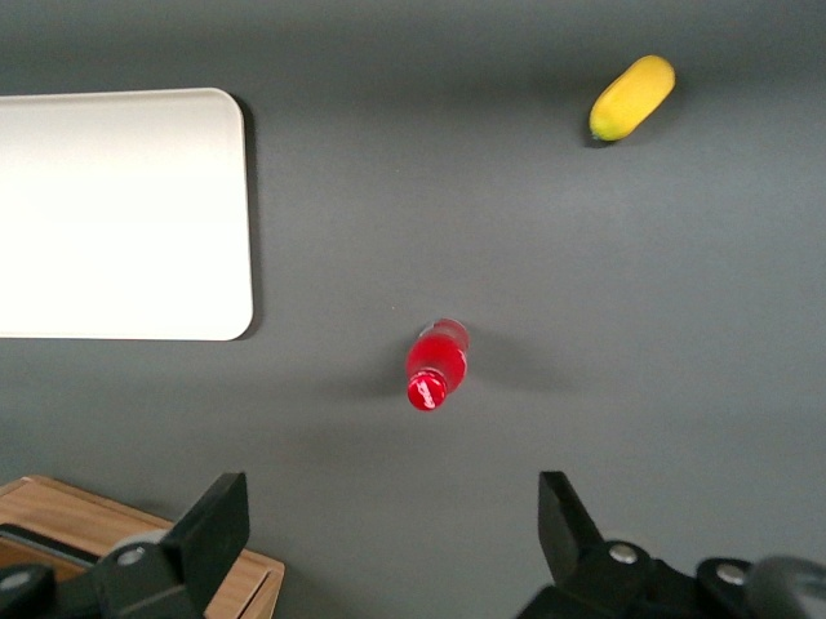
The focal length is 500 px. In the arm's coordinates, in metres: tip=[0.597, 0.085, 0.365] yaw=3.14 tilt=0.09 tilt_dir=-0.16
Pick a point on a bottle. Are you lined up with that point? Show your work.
Bottle: pixel (436, 361)
Where the gripper would land: (441, 327)
Gap right in the picture ~ 0.001 m
Gap up in the picture ~ -0.012 m
Picture right, in the arm's axes = (cos(yaw), sin(yaw)) = (cos(3.14), sin(3.14)) = (-1.000, 0.002)
Picture up, in the arm's axes = (-sin(yaw), cos(yaw)) = (-0.002, -1.000)
Move = gap right * picture right + gap up * picture up = 0.001 * (-1.000, 0.002) + (-0.012) * (-0.002, -1.000) = (-0.001, 0.012) m
Goal = tip + move = (0.597, 0.085) + (-0.001, 0.012) = (0.596, 0.097) m
Distance to move = sqrt((-0.001)**2 + 0.012**2) = 0.012 m
Lined up (within 0.02 m)? 0.012 < 0.02, so yes
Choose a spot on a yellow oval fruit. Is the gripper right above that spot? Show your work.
Yellow oval fruit: pixel (643, 87)
Where the gripper would land: (441, 327)
Gap right in the picture ~ 0.183 m
Gap up in the picture ~ 0.213 m
Picture right, in the arm's axes = (cos(yaw), sin(yaw)) = (cos(3.14), sin(3.14)) = (-1.000, 0.002)
Picture up, in the arm's axes = (-sin(yaw), cos(yaw)) = (-0.002, -1.000)
Move = gap right * picture right + gap up * picture up = 0.183 * (-1.000, 0.002) + 0.213 * (-0.002, -1.000) = (-0.183, -0.213) m
Goal = tip + move = (0.597, 0.085) + (-0.183, -0.213) = (0.414, -0.128) m
Distance to move = sqrt((-0.183)**2 + (-0.213)**2) = 0.281 m
Lined up (within 0.02 m)? 0.281 >= 0.02, so no
